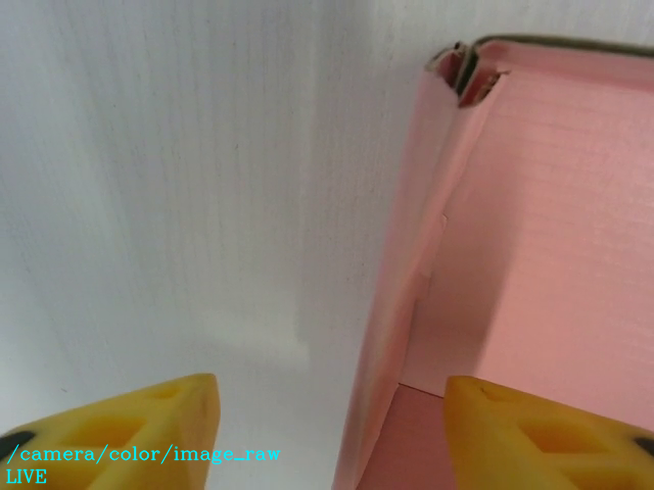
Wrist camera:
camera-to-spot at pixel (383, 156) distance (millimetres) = 95
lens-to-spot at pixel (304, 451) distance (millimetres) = 172
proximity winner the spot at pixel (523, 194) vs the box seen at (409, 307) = spot at pixel (523, 194)
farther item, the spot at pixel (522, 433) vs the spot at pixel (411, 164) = spot at pixel (411, 164)
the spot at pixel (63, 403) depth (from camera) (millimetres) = 237
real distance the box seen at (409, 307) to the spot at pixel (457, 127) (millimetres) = 50
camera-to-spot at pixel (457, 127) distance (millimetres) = 82
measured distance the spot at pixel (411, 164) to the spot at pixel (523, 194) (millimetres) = 25
